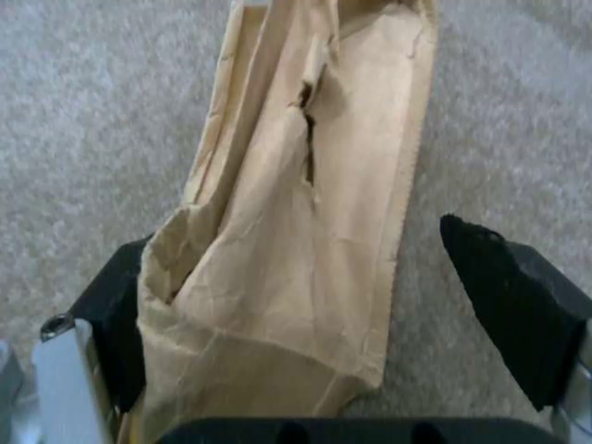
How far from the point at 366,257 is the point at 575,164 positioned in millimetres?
135

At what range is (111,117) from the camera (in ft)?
0.555

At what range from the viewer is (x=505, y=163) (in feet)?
0.519

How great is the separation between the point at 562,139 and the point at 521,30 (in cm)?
7.4

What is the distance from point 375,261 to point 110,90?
172mm

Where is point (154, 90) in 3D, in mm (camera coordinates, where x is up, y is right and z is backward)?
(60, -84, -178)

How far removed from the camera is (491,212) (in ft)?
0.486

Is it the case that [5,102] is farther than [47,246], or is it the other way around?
[5,102]

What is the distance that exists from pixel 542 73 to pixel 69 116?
0.281 meters

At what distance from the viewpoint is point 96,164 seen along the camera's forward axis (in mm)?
156

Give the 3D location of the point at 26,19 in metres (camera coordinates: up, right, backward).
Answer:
(0.105, -0.184, -0.204)

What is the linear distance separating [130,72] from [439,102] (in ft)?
0.618

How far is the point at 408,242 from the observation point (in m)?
0.143

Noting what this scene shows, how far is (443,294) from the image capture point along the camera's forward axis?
13.4 cm

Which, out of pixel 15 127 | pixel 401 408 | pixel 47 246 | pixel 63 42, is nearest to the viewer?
pixel 401 408

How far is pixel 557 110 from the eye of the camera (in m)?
0.170

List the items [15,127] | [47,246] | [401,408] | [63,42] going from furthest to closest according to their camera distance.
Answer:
[63,42]
[15,127]
[47,246]
[401,408]

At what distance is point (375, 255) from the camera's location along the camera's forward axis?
0.338ft

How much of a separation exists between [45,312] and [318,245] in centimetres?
11.7

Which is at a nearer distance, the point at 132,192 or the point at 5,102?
the point at 132,192

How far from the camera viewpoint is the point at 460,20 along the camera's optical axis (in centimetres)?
20.5

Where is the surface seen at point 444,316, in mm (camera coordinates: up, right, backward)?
(-30, 65, -130)
